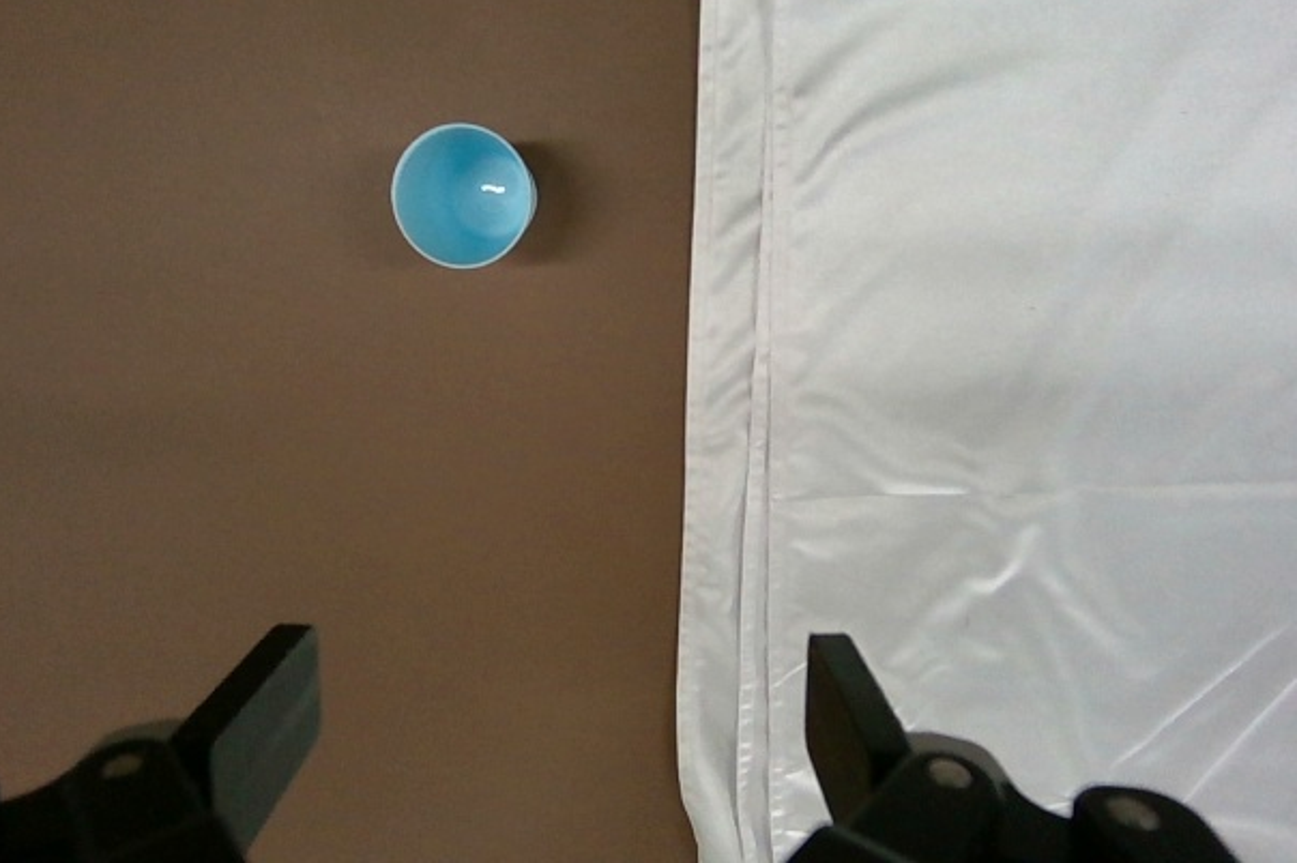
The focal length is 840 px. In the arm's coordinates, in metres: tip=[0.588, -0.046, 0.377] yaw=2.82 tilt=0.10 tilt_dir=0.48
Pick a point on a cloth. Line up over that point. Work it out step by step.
Cloth: pixel (993, 374)
Going straight down, the gripper lands at: (641, 358)
Gap right in the picture ≈ 0.222 m
Gap up in the picture ≈ -0.011 m
Picture right, in the arm's axes = (cos(yaw), sin(yaw)) = (cos(2.82), sin(2.82)) = (-0.949, 0.316)
Picture up, in the arm's axes = (-sin(yaw), cos(yaw)) = (-0.316, -0.949)
Move = gap right × picture right + gap up × picture up = 0.222 × (-0.949, 0.316) + (-0.011) × (-0.316, -0.949) = (-0.207, 0.081) m
New position = tip + move = (0.588, -0.046) + (-0.207, 0.081) = (0.381, 0.035) m
Length of the move = √((-0.207)² + 0.081²) = 0.222 m
Lined up before the move (within 0.02 m)? 0.222 ≥ 0.02, so no
